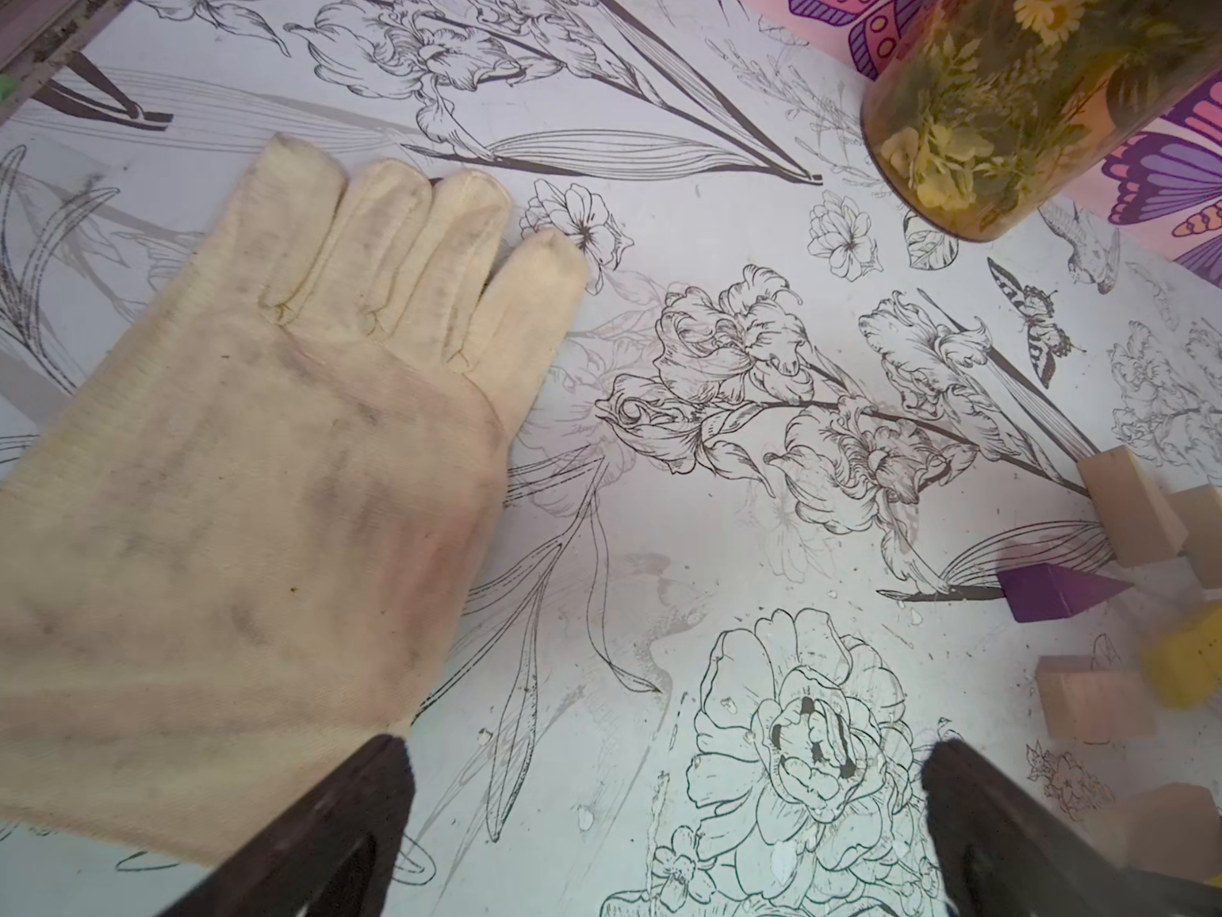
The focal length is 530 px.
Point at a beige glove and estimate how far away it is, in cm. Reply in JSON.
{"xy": [201, 586], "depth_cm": 16.7}
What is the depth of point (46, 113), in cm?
20.6
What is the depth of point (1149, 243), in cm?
51.7
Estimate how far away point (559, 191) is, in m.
0.27
